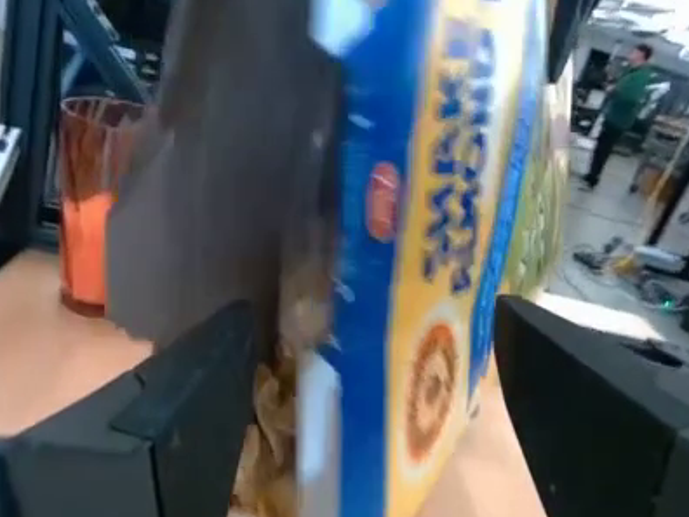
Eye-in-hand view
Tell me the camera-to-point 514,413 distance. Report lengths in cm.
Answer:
The camera is 10.0 cm from point 514,413.
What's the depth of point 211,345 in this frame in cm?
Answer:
I'd estimate 8.3 cm.
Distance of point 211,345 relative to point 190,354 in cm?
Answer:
About 0.4 cm, straight-line.
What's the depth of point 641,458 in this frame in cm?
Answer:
Approximately 6.8 cm.
